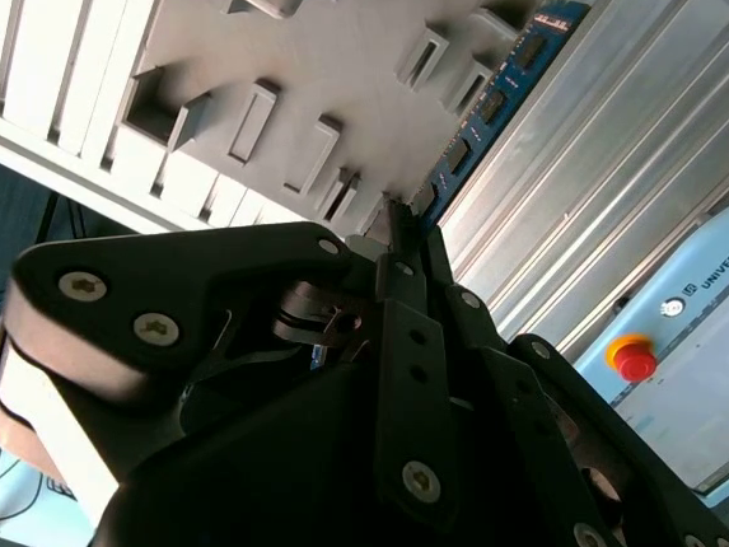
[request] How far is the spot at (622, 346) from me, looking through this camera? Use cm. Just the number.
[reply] 38.6
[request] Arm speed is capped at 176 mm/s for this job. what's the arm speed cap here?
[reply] The arm speed is capped at 176 mm/s.
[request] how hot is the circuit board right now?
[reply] Can't tell from a photo.
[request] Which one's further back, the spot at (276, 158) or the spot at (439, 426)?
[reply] spot at (276, 158)
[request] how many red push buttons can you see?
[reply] Just one.
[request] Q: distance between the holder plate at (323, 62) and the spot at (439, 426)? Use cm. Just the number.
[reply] 29.6
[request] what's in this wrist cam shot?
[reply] A black gripper holds a blue circuit board with dark chips by a grey slotted fixture on a ribbed metal table, with a light blue control panel off to the right.
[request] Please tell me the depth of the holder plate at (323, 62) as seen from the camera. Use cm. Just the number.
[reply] 32.6
